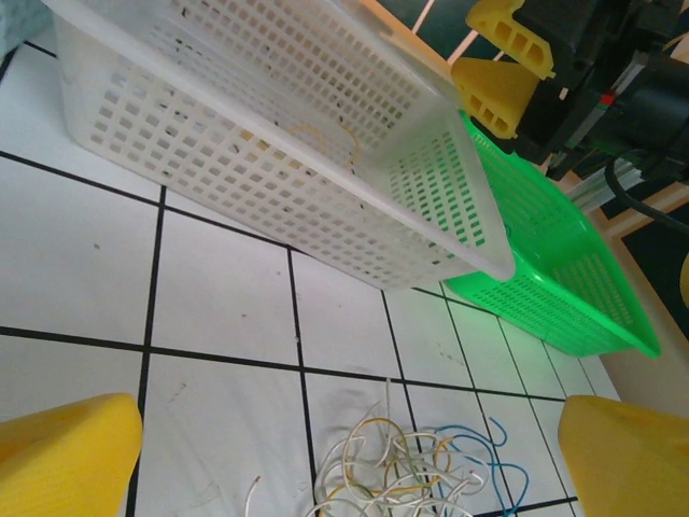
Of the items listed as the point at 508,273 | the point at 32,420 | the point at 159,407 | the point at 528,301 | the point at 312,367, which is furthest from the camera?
the point at 528,301

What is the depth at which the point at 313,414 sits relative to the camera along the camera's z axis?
0.883ft

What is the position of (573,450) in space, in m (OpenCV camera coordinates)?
(0.049, 0.041, 0.090)

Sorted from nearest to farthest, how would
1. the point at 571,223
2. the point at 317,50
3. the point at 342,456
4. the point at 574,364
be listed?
the point at 342,456
the point at 317,50
the point at 574,364
the point at 571,223

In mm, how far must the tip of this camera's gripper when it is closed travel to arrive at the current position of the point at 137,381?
159

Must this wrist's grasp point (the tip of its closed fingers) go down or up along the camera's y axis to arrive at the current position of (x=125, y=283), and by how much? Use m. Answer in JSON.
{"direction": "up", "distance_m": 0.022}

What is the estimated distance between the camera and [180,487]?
0.199 meters

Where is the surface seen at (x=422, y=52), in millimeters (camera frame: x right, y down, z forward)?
(102, -266, 540)

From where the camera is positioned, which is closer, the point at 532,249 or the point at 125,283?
the point at 125,283

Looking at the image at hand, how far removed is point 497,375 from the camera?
44.2cm

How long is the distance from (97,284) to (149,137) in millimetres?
86

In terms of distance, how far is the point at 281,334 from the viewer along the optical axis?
0.286 m

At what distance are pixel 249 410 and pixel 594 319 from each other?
0.380 meters

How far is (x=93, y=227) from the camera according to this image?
238 mm

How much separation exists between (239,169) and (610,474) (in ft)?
0.737

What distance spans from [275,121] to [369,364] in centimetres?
24.7

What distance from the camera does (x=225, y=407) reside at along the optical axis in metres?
0.234

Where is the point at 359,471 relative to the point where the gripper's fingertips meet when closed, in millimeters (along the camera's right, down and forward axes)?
(9, 99, 175)

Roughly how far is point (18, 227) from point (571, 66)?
294mm

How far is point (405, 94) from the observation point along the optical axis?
46.2 centimetres

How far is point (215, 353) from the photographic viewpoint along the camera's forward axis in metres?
0.247

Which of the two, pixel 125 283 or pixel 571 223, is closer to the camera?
pixel 125 283

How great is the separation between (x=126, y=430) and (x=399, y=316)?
31.1cm

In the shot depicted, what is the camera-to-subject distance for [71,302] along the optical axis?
21.1 cm

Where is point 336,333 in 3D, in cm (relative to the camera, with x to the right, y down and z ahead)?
(-0.5, 5.4, 32.1)

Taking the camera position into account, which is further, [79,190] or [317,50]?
[317,50]

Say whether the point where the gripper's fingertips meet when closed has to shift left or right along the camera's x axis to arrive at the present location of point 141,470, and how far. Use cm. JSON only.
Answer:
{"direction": "left", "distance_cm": 9.2}
